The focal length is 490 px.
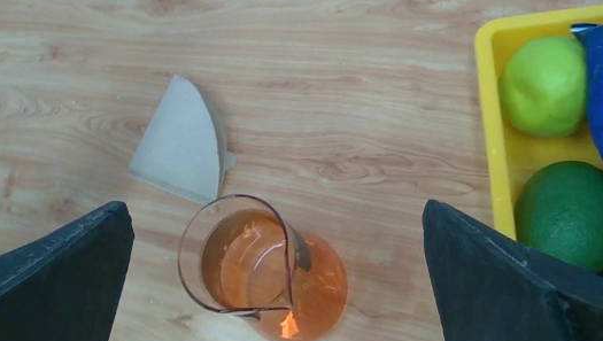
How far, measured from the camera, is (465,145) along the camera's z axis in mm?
413

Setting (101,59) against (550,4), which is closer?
(550,4)

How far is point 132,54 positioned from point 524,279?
55.6 cm

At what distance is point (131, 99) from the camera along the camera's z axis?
1.775 feet

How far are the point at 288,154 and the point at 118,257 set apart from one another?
326 mm

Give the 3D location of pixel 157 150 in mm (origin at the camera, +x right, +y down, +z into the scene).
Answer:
(-146, -20, 493)

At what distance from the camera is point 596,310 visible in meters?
0.071

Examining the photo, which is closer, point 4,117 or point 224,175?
point 224,175

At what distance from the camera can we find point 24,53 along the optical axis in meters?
0.628

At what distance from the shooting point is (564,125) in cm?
35.1

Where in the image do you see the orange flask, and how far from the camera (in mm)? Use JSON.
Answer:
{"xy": [261, 270], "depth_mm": 362}

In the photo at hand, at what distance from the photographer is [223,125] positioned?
0.491m

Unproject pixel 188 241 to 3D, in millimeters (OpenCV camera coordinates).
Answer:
(-72, 45, 314)

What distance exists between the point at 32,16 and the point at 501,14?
0.595 meters

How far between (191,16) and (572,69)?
15.82 inches

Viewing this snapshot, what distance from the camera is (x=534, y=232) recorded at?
32.0 centimetres

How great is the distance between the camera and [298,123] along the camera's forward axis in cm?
46.7

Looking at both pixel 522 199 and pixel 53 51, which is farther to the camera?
pixel 53 51
